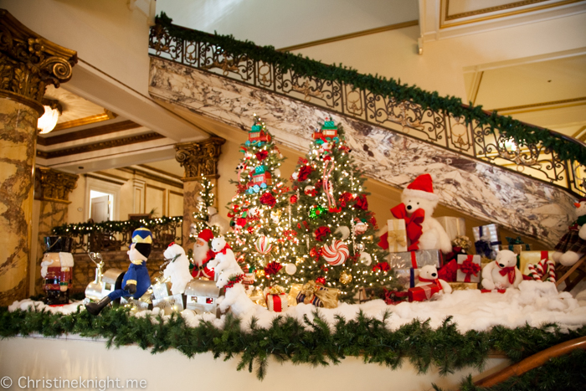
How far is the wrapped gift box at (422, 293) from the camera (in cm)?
455.5
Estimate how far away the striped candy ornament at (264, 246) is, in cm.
488.3
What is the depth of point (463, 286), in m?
4.934
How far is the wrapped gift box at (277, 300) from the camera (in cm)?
390.4
